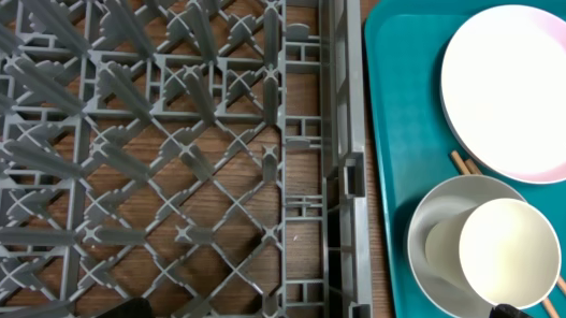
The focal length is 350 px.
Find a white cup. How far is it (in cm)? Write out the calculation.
Location: (510, 253)
Edge pixels: (474, 294), (520, 201)
Apparent size = sqrt((520 - 474)^2 + (294 - 201)^2) = 104 px
Physical size ≈ 7.5 cm
Depth = focal length * physical size / apparent size = 350 * 7.5 / 104 = 25.2 cm
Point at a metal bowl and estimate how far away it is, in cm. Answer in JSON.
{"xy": [434, 285], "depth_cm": 31.5}
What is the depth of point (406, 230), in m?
0.320
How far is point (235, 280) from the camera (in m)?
0.296
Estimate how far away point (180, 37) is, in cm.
31.1
